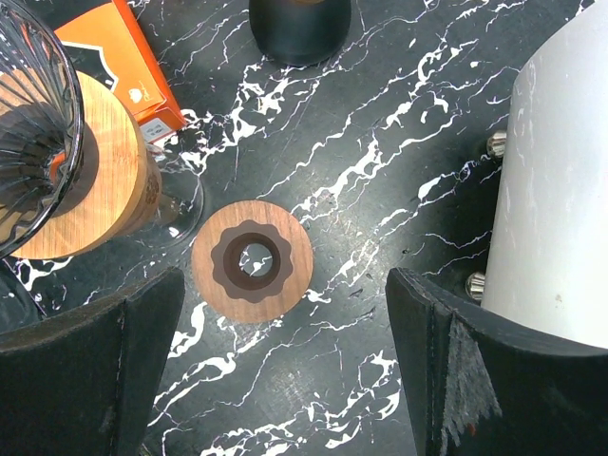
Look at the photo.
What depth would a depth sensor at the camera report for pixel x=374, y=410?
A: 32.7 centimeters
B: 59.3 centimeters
A
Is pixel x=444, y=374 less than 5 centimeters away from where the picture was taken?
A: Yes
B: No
B
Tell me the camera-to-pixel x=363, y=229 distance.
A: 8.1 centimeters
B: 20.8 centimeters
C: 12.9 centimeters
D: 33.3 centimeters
D
